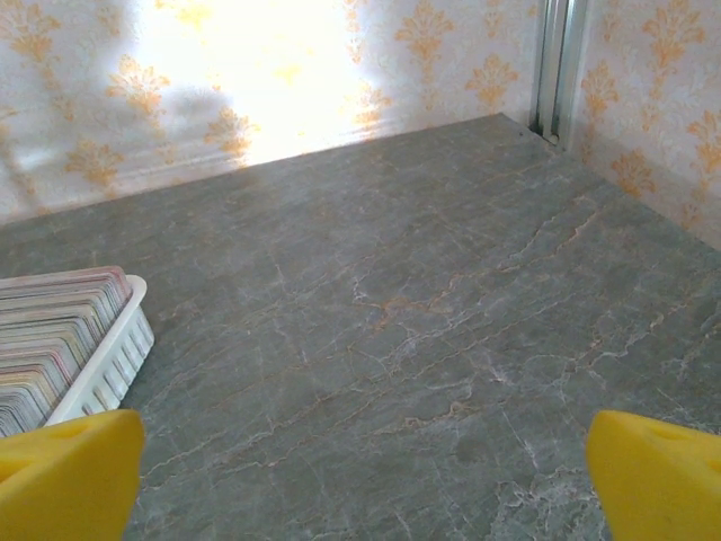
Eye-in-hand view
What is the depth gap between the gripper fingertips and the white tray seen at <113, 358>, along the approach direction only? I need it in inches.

4 in

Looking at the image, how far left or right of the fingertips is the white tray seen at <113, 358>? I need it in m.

left by 0.13 m

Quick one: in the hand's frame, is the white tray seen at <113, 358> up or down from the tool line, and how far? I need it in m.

down by 0.07 m

